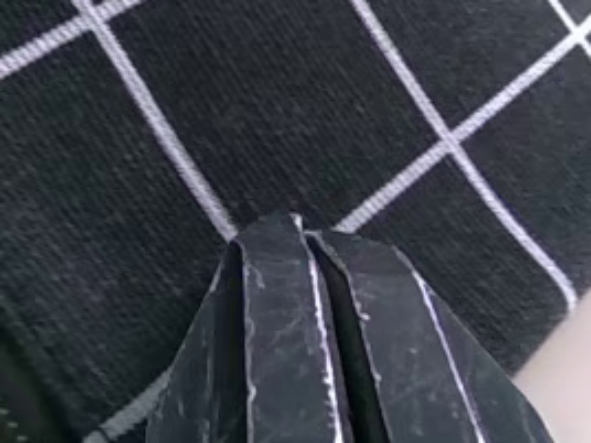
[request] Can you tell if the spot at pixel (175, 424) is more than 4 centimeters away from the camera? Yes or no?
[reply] yes
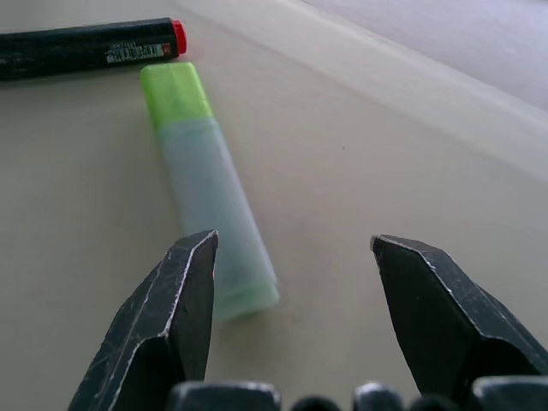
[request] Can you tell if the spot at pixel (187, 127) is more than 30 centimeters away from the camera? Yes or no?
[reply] no
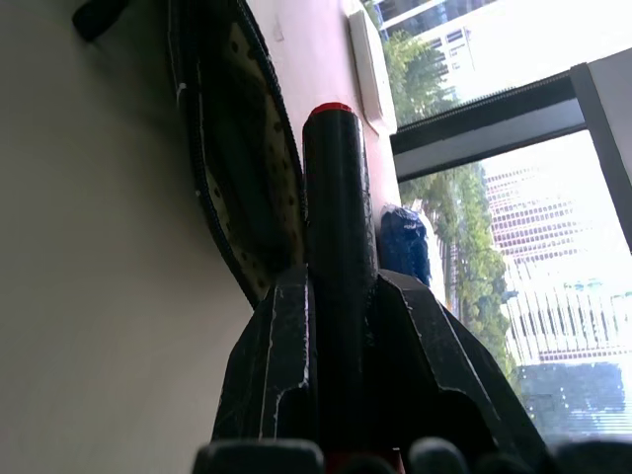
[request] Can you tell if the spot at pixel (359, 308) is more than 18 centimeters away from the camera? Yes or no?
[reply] no
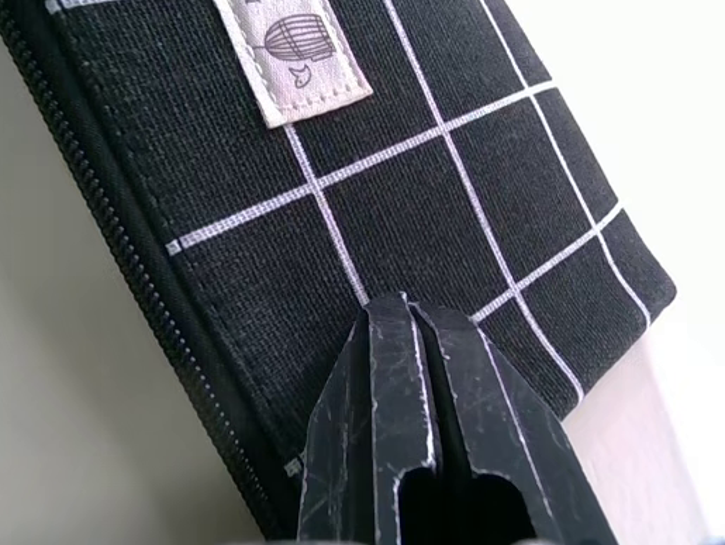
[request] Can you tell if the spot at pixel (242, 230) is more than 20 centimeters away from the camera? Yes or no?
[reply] no
